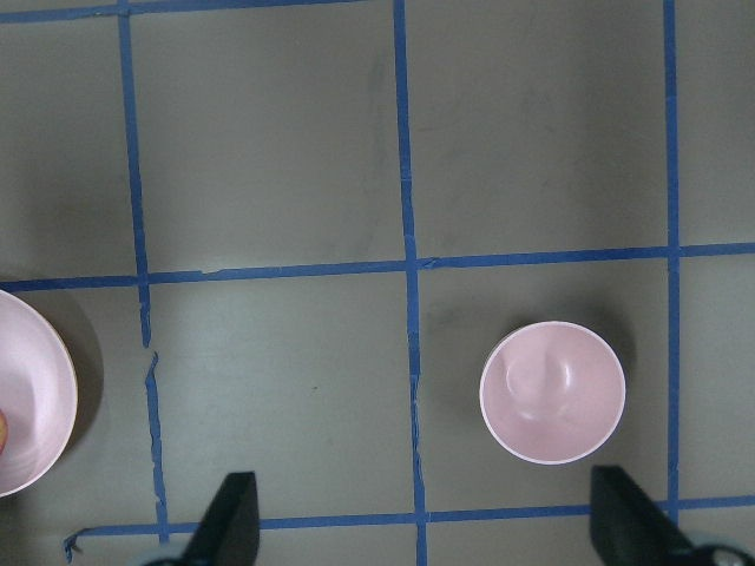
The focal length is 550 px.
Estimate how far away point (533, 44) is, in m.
0.478
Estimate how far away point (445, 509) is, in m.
0.519
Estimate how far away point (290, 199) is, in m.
0.492
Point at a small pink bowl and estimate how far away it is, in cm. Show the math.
Location: (551, 383)
Edge pixels: (480, 392), (624, 392)
Apparent size = 624 - 480 = 144 px
Real size ≈ 12.0 cm
Depth = focal length · real size / apparent size = 550 · 12.0 / 144 = 45.8 cm
